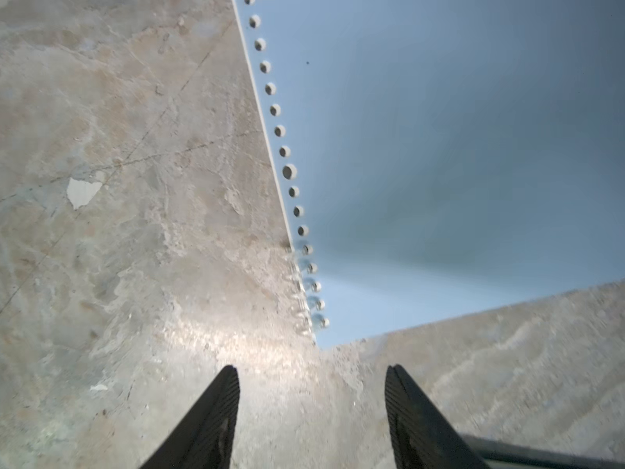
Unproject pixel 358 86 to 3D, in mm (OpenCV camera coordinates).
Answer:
(23, -69, 133)

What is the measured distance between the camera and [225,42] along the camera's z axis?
0.426ft

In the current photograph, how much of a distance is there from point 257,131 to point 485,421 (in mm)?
204

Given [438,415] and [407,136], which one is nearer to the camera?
[438,415]

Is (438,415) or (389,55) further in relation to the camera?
(389,55)

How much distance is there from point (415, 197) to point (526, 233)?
6.2 cm

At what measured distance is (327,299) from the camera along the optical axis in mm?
150

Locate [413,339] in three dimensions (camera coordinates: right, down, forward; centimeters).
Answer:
(5.8, 5.6, 15.3)

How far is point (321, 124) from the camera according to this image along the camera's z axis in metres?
0.14

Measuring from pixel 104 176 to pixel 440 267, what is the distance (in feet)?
0.62

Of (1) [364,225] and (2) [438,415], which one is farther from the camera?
(1) [364,225]

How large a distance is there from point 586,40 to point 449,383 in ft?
0.58

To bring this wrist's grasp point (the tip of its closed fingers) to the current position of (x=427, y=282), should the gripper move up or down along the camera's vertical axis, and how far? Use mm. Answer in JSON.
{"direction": "up", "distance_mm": 25}

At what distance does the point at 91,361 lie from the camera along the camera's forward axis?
15.5 cm

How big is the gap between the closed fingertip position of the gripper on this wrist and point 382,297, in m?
0.07

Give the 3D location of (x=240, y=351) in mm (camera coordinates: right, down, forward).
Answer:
(-43, 64, 155)

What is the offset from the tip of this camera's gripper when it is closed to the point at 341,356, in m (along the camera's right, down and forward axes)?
(0.020, 0.016, 0.060)

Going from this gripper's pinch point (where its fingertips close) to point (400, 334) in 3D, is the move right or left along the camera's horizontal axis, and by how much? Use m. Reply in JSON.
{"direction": "right", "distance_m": 0.053}

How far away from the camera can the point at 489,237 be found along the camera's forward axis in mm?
145

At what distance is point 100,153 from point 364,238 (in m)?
0.15

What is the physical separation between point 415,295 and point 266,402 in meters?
0.11

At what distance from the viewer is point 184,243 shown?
0.14 metres

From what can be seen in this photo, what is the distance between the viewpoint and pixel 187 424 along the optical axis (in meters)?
0.07

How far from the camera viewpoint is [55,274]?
0.15 metres

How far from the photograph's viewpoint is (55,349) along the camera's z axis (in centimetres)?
15.4
